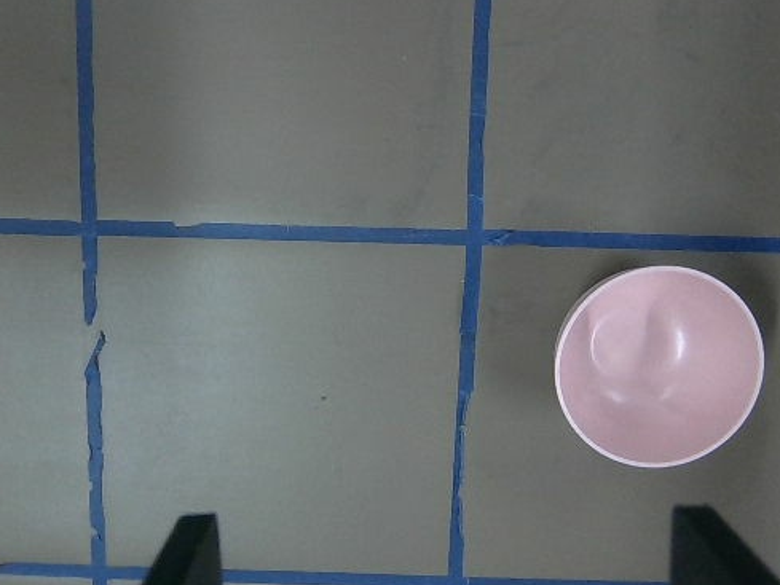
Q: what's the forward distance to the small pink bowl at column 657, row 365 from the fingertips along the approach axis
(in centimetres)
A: 31.3 cm
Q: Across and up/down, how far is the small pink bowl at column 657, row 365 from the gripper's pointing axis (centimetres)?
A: Right 15.9 cm, down 4.2 cm
